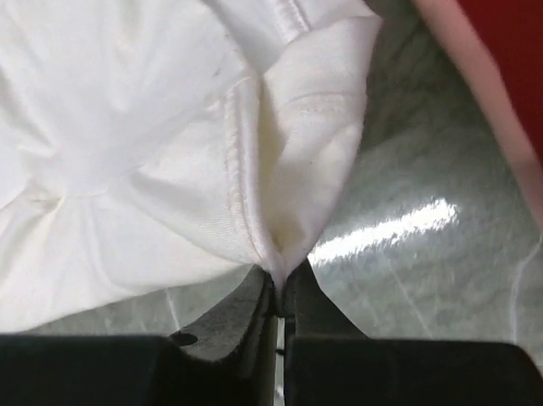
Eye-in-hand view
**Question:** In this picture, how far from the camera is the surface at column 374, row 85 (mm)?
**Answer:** about 183 mm

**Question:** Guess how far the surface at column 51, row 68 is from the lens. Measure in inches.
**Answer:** about 11.1 in

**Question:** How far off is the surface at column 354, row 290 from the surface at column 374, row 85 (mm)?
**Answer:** about 105 mm

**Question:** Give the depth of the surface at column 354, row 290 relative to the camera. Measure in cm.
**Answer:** about 22.3 cm

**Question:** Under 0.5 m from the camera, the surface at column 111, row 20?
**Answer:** yes

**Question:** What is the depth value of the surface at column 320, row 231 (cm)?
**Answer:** about 14.7 cm

